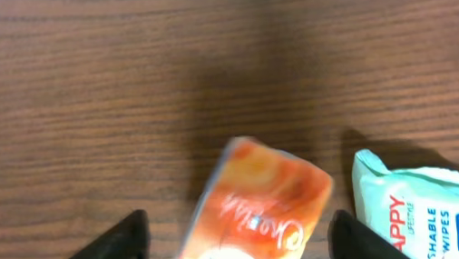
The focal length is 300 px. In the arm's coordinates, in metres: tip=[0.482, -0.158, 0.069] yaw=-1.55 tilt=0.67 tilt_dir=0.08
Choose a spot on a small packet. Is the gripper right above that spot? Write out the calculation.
Small packet: at (264, 199)
Going straight down, the gripper lands at: (238, 216)
Gap right in the image ~ 0.012 m
Gap up in the image ~ 0.008 m
Image right, in the arm's axes = (cos(yaw), sin(yaw)) = (cos(-1.55), sin(-1.55)) = (0.021, -1.000)
Image up, in the arm's axes = (-sin(yaw), cos(yaw)) = (1.000, 0.021)
Move = gap right * image right + gap up * image up = 0.012 * (0.021, -1.000) + 0.008 * (1.000, 0.021) = (0.008, -0.012) m
Goal = tip + move = (0.482, -0.158) + (0.008, -0.012) = (0.490, -0.170) m
Length of the move = sqrt(0.008**2 + (-0.012)**2) = 0.014 m
Lined up (within 0.02 m)? 0.014 < 0.02, so yes
